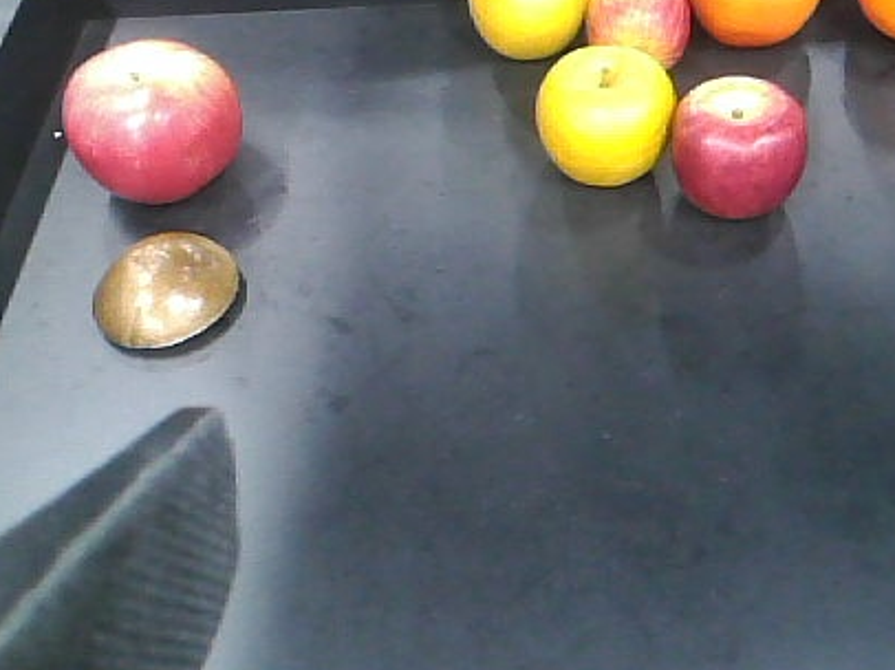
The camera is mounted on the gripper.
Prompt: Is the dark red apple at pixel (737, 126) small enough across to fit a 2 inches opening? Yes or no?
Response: no

